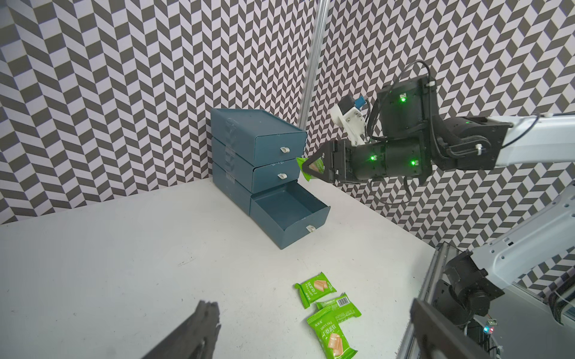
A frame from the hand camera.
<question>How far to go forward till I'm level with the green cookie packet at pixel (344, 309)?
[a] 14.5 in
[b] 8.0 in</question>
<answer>b</answer>
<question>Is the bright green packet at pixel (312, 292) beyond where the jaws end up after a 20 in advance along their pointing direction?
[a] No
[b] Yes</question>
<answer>a</answer>
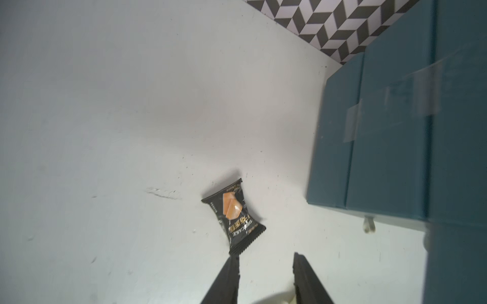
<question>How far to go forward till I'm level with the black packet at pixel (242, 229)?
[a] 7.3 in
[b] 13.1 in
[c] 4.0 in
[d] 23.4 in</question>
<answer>c</answer>
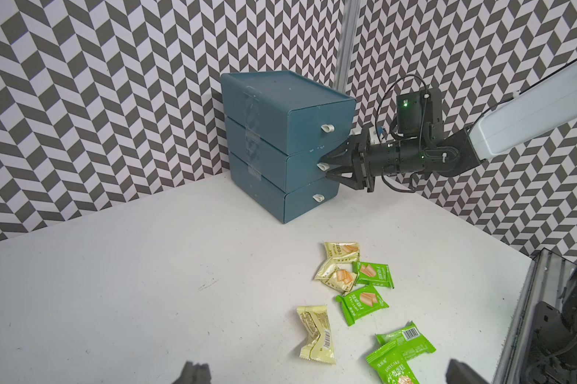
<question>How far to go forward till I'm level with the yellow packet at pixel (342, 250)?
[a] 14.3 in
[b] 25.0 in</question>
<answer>a</answer>
